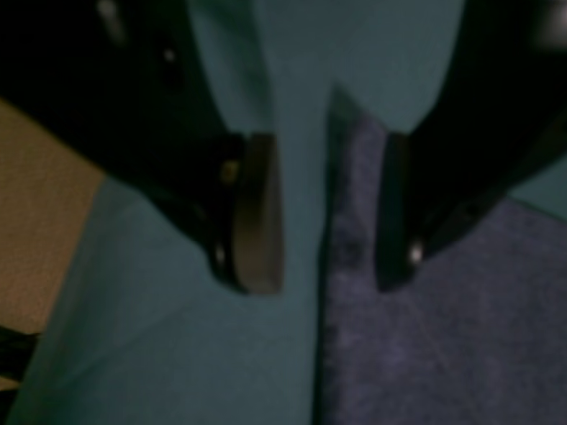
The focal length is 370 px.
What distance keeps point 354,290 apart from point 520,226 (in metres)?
0.140

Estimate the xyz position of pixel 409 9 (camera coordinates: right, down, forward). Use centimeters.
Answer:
(8.3, -13.3, 24.6)

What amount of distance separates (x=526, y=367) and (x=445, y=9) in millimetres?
239

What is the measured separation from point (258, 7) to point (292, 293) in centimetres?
13.8

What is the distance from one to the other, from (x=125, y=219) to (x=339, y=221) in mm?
85

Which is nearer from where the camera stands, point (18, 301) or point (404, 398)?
point (404, 398)

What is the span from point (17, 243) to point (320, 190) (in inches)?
31.72

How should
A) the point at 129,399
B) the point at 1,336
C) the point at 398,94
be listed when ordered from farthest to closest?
the point at 1,336, the point at 398,94, the point at 129,399

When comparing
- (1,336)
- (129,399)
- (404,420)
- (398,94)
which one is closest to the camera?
(129,399)

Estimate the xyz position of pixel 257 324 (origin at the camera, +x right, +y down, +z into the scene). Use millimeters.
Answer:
(-10, 43, 141)

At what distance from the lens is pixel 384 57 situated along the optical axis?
222mm

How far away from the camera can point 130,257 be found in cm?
13.4

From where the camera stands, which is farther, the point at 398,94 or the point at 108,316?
the point at 398,94

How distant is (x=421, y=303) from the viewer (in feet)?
0.566

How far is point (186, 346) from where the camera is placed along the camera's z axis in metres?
0.130

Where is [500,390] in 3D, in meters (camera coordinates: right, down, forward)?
(0.108, 0.089, 0.179)

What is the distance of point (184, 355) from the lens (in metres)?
0.129

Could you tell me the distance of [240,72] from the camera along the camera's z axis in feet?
0.564

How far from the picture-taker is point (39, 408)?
11.8cm

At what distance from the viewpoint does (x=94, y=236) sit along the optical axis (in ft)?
0.460

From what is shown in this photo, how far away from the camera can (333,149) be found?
18.3 centimetres

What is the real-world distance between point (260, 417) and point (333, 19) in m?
0.197

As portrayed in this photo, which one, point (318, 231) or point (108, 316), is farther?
point (318, 231)
